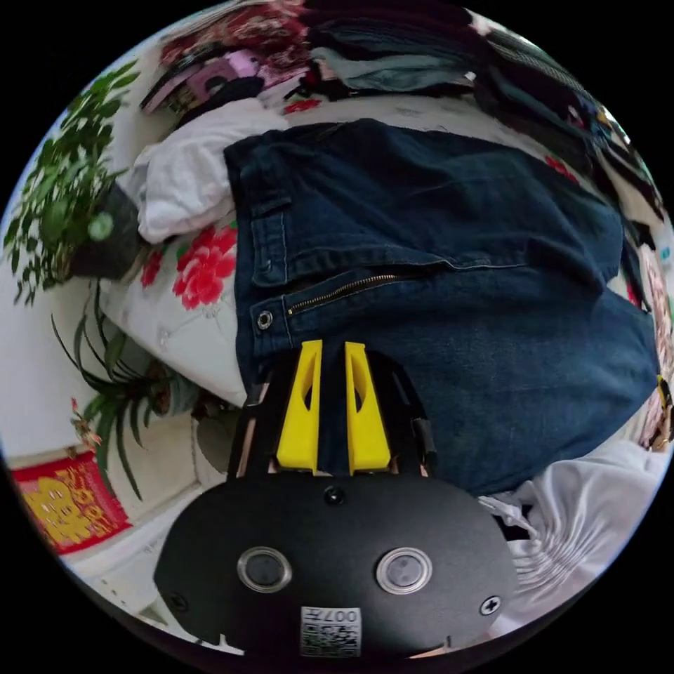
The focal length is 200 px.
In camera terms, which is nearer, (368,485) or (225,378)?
(368,485)

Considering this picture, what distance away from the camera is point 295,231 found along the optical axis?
202 mm

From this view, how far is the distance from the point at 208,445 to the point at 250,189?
1.075 metres

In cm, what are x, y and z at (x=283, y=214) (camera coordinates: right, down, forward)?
(-6.8, -15.8, 20.9)

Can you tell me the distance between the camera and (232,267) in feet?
0.746

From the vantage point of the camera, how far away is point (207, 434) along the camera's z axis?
800 millimetres

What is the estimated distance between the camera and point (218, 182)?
0.576 feet

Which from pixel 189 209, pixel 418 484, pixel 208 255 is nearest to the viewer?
pixel 418 484

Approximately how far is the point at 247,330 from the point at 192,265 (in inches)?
6.60

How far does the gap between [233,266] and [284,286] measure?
94 millimetres

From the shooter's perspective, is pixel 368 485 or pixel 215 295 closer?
pixel 368 485

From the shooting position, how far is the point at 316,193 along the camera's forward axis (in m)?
0.197

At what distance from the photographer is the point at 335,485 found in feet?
0.160

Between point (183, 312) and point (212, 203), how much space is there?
0.524ft

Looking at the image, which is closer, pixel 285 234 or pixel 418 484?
pixel 418 484

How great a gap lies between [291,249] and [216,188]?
146 mm

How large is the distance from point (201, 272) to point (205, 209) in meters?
0.091

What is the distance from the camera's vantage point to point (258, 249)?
0.684 ft

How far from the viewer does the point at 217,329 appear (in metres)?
0.223

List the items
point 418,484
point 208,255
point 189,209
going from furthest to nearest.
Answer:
1. point 208,255
2. point 189,209
3. point 418,484

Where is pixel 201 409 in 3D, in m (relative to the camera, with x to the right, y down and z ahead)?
(-0.802, 0.393, 0.958)

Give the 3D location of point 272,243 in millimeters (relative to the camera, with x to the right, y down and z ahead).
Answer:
(-77, -115, 207)

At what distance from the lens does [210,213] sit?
0.208 m
